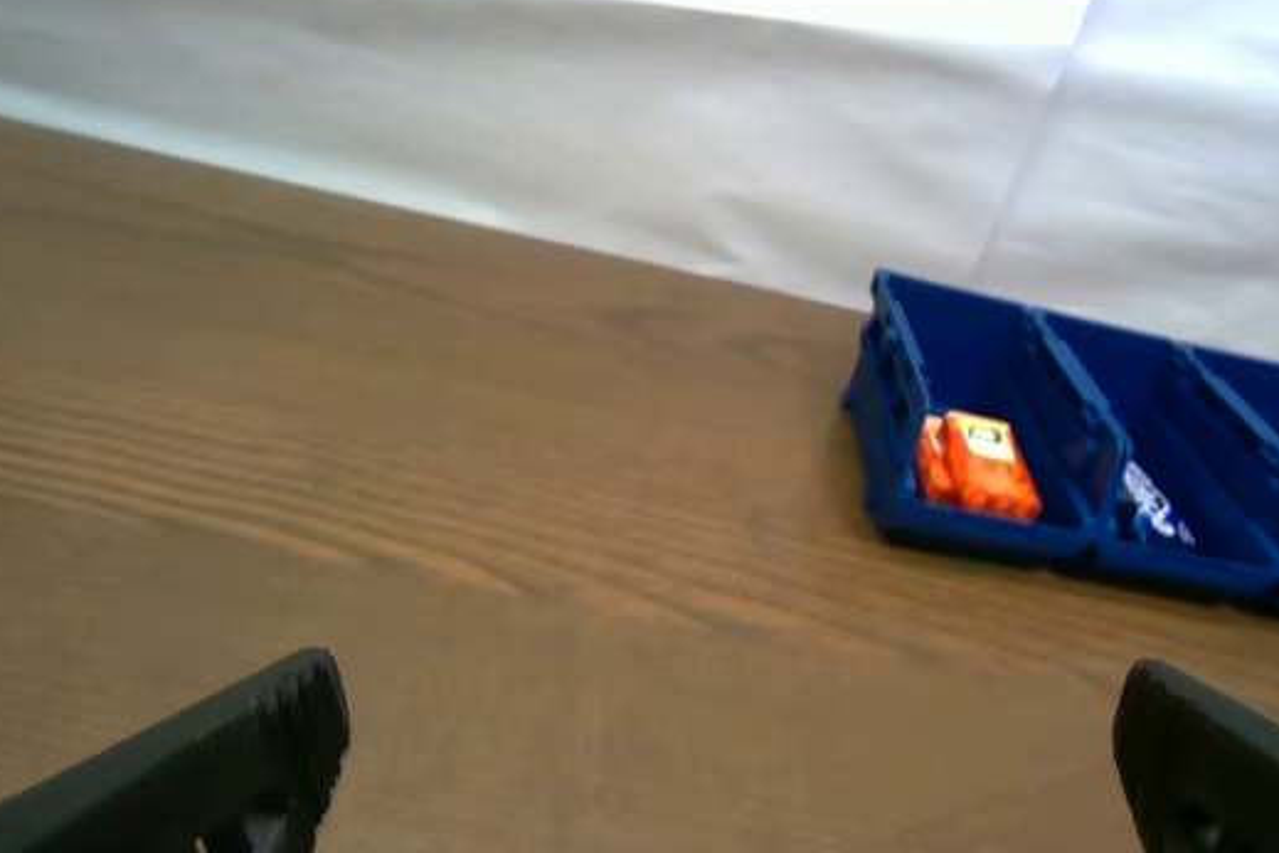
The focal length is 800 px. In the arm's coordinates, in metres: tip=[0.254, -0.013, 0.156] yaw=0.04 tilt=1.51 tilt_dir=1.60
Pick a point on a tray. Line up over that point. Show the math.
Tray: pixel (979, 521)
Where the gripper would land: below the picture
Error right in the picture ≈ 0.141 m
Error up in the picture ≈ 0.237 m
Picture right, in the arm's axes = (cos(yaw), sin(yaw)) = (cos(0.04), sin(0.04)) = (0.999, 0.040)
Picture up, in the arm's axes = (-sin(yaw), cos(yaw)) = (-0.040, 0.999)
Move = error right · picture right + error up · picture up = 0.141 · (0.999, 0.040) + 0.237 · (-0.040, 0.999) = (0.131, 0.242) m
Goal = tip + move = (0.254, -0.013) + (0.131, 0.242) = (0.385, 0.229) m
Length of the move = √(0.131² + 0.242²) = 0.275 m
Already lined up (within 0.02 m)? 0.275 ≥ 0.02, so no
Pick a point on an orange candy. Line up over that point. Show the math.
Orange candy: pixel (979, 467)
Where the gripper would land: below the picture
Error right in the picture ≈ 0.139 m
Error up in the picture ≈ 0.259 m
Picture right, in the arm's axes = (cos(yaw), sin(yaw)) = (cos(0.04), sin(0.04)) = (0.999, 0.040)
Picture up, in the arm's axes = (-sin(yaw), cos(yaw)) = (-0.040, 0.999)
Move = error right · picture right + error up · picture up = 0.139 · (0.999, 0.040) + 0.259 · (-0.040, 0.999) = (0.129, 0.264) m
Goal = tip + move = (0.254, -0.013) + (0.129, 0.264) = (0.383, 0.251) m
Length of the move = √(0.129² + 0.264²) = 0.294 m
Already lined up (within 0.02 m)? 0.294 ≥ 0.02, so no
